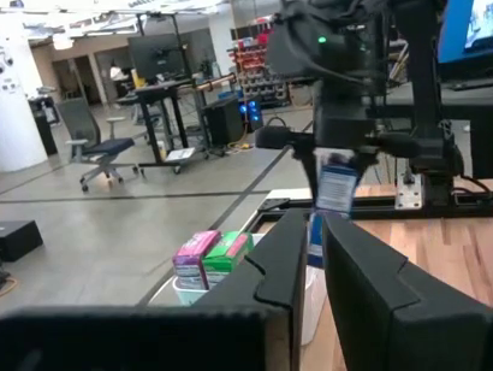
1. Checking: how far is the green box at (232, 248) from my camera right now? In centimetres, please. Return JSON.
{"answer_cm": 48.3}
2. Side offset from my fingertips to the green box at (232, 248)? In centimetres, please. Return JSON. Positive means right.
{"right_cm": -6.7}
